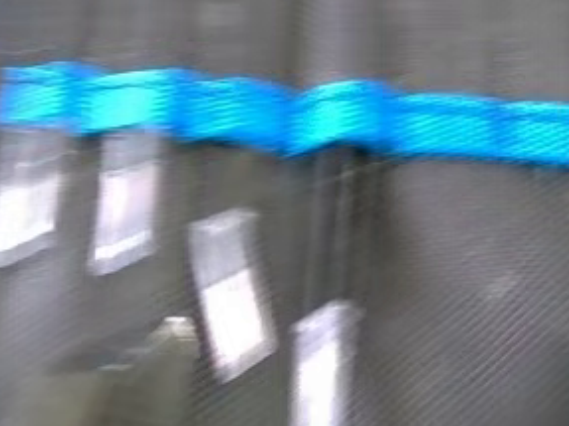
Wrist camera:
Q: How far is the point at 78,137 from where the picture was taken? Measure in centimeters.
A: It's roughly 14.9 cm from the lens.
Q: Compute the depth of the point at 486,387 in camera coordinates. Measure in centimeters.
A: I'd estimate 11.8 cm.
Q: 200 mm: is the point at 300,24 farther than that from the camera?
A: no
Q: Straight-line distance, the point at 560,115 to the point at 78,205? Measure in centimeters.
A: It's about 9.2 cm.
